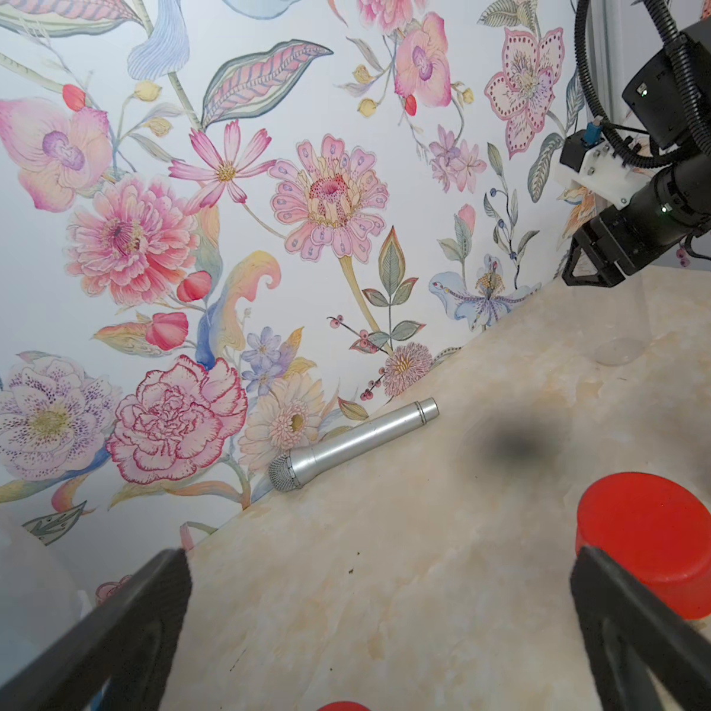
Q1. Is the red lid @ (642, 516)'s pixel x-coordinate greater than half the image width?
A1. yes

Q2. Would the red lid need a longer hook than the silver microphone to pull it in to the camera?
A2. no

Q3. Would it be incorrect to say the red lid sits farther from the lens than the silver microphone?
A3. yes

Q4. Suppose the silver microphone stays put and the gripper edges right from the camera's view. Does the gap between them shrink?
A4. no

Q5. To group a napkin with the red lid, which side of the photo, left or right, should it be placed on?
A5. right

